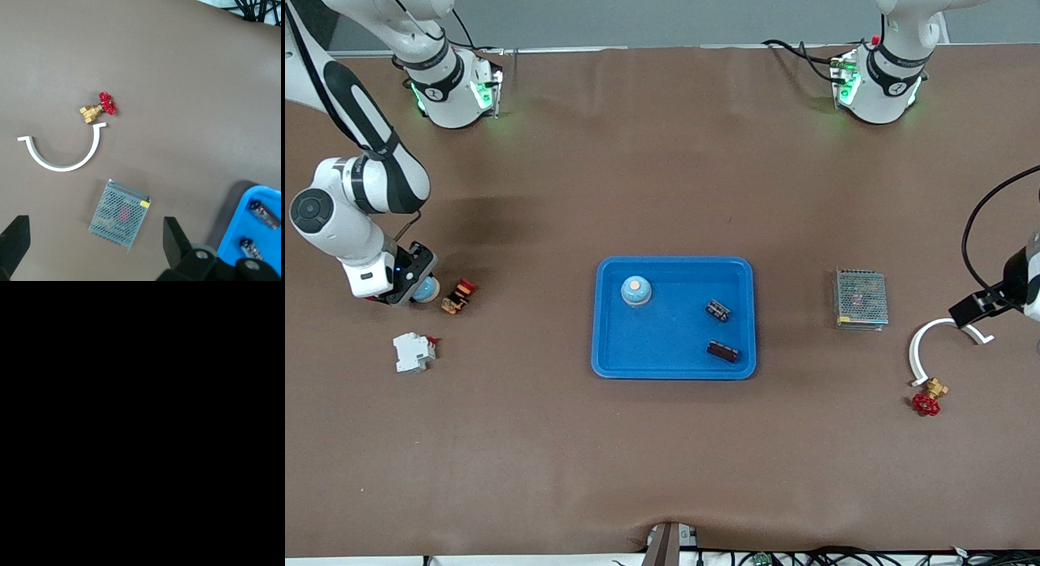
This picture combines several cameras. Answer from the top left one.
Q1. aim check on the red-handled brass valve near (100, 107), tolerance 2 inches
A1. nope

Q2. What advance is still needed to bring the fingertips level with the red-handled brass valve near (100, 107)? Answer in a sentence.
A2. Along the tool axis, the red-handled brass valve near (100, 107) sits beyond the tool tip by 323 millimeters.

